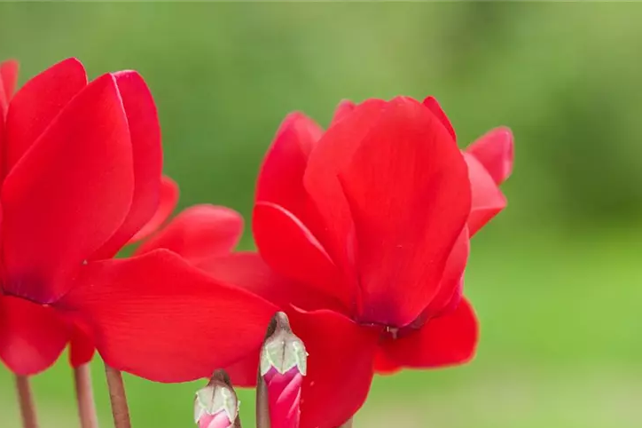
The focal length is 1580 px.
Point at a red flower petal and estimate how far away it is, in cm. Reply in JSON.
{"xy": [404, 209], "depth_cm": 26.5}
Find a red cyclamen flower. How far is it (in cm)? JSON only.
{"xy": [71, 222], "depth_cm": 26.9}
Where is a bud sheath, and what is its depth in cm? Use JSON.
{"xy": [283, 397], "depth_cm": 25.6}
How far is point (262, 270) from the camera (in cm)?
28.5
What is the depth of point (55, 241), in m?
0.27
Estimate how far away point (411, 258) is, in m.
0.27
